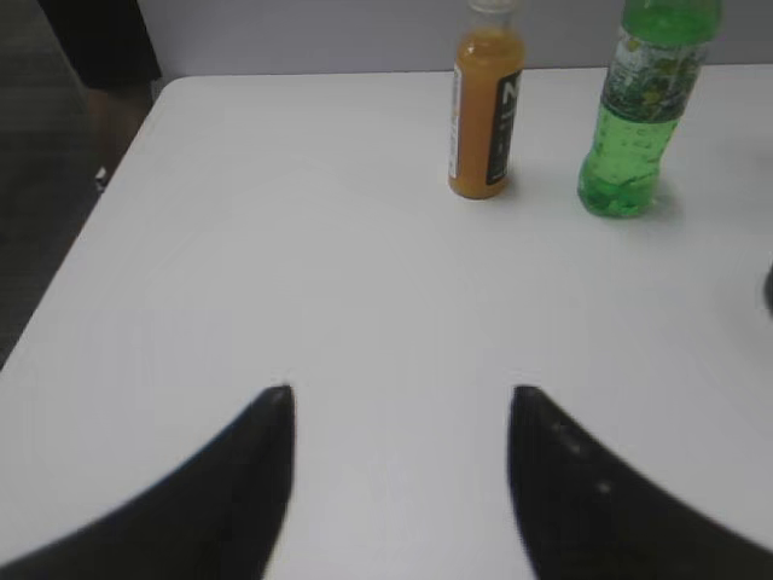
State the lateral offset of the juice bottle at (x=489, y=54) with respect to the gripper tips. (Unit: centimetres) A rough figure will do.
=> 7 centimetres right
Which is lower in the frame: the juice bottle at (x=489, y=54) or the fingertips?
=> The fingertips
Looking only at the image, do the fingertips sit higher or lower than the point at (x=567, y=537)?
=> Higher
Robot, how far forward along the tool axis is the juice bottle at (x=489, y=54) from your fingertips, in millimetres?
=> About 344 millimetres
